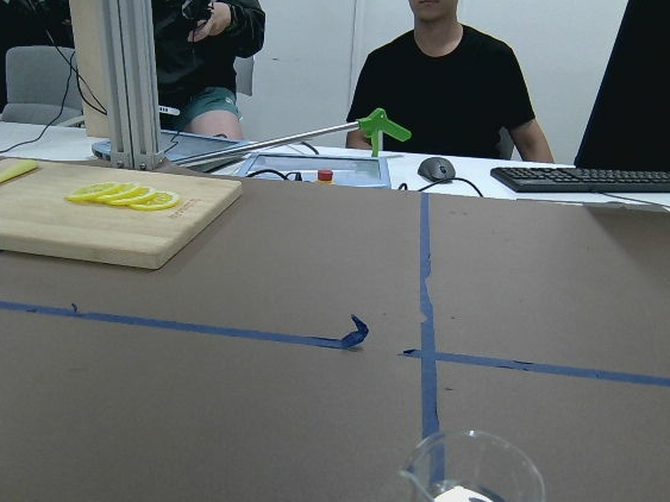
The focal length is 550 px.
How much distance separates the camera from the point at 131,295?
44.6cm

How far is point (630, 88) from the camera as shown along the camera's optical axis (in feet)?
2.397

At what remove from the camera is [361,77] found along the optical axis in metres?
1.738

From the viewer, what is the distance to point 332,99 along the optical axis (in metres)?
2.620

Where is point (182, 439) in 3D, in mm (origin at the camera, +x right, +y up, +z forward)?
(-84, -104, 300)

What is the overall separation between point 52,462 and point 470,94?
1.552m

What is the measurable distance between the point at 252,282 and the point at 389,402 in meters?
0.188

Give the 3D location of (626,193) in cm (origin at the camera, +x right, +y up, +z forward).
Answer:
(62.1, 12.3, 118.0)

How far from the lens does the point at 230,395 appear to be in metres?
0.337

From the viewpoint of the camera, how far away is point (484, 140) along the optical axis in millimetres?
1680

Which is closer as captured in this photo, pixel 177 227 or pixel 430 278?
pixel 430 278

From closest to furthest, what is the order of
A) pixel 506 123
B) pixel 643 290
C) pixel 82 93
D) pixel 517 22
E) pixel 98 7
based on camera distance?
pixel 643 290 → pixel 98 7 → pixel 82 93 → pixel 506 123 → pixel 517 22

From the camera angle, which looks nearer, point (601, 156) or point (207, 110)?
point (601, 156)

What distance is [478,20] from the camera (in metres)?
2.427

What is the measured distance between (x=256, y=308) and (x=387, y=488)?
0.649 feet

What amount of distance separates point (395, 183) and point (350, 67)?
1561 millimetres

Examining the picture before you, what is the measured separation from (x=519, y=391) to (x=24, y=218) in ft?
1.588

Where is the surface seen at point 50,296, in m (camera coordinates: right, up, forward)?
(-0.227, -0.037, 0.437)

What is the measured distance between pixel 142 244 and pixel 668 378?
0.432 meters

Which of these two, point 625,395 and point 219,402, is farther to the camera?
point 625,395

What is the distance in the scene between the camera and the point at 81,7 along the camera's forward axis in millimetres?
1316

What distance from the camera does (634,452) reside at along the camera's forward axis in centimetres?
31.0

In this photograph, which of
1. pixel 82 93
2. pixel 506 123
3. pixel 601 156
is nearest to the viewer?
pixel 601 156
